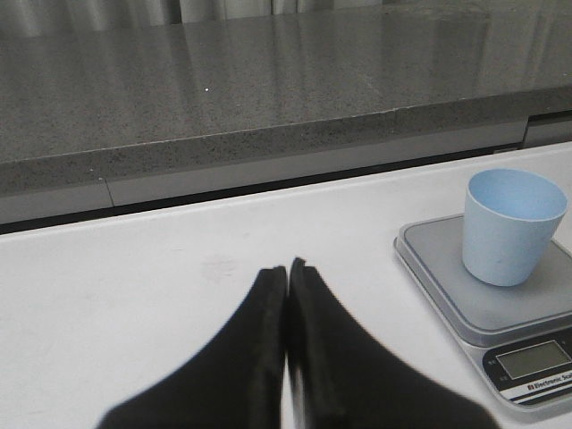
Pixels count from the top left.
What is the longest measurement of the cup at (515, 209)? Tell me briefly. It's 100 mm long.
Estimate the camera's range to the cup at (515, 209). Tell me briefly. The camera is 392 mm from the cup at (515, 209).
